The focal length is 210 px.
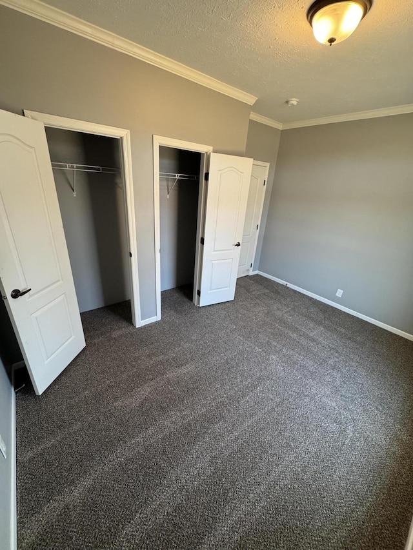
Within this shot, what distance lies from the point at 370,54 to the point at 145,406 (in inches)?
128

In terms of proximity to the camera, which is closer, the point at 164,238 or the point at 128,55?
the point at 128,55

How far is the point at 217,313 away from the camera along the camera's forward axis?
3057 mm

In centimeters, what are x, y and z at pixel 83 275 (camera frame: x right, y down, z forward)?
(-160, 0, 275)

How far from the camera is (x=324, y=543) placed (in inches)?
44.6

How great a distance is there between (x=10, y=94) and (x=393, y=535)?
11.8 feet

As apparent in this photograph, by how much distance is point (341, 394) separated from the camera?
1980 mm

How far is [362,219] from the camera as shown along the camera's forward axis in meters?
2.98

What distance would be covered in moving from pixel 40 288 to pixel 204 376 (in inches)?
63.6

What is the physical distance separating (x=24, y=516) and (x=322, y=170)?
4.55 m

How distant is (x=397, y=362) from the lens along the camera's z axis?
2408mm

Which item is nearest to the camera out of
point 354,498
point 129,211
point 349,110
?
point 354,498

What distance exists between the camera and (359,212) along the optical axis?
300 cm

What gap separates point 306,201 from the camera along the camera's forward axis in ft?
11.6

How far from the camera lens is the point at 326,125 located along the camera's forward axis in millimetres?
3100

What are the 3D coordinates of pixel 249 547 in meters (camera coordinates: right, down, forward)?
(0.22, 1.43, 1.10)

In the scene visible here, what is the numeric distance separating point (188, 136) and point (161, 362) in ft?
7.89

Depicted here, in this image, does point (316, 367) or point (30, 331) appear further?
point (316, 367)

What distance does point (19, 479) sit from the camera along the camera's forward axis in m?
1.27

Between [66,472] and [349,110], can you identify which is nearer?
[66,472]

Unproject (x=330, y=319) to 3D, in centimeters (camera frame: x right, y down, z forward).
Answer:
(184, 66, 312)

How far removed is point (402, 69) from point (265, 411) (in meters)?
3.08

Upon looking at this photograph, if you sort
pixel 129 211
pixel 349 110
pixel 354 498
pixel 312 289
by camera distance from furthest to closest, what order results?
pixel 312 289
pixel 349 110
pixel 129 211
pixel 354 498
